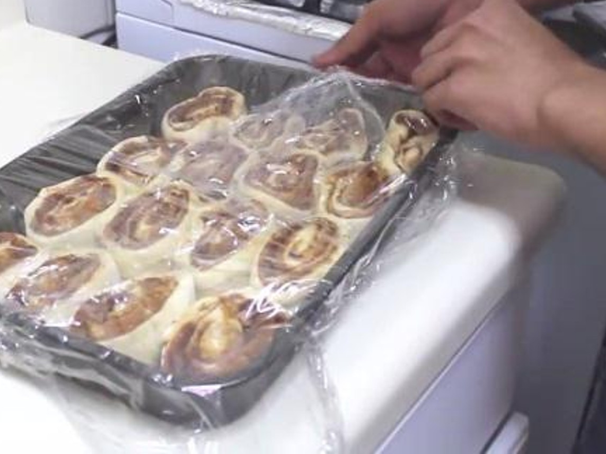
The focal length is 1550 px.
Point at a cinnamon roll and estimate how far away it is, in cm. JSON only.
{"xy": [221, 339], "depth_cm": 91.6}
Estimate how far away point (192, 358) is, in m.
0.91
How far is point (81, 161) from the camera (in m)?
1.11
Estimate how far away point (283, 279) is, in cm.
96.3
